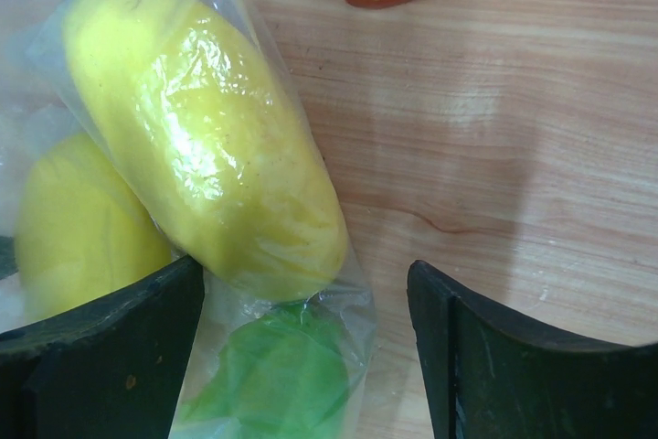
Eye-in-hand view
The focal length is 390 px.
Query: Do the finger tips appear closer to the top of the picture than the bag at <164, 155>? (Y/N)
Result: N
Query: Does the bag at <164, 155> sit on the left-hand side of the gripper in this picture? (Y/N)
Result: Y
